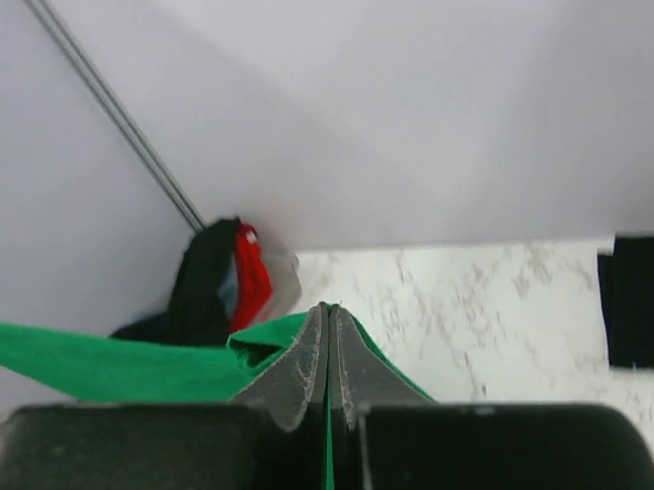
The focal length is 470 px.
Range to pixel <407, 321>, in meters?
It's 0.833 meters away.
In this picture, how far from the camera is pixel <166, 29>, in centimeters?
I'd estimate 82.9 centimeters.
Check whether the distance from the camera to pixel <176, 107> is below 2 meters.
yes
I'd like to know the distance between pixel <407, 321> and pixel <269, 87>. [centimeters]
Approximately 48.6 centimeters.
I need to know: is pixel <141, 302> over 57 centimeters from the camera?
yes
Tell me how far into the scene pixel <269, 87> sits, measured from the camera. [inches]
Approximately 33.0 inches.
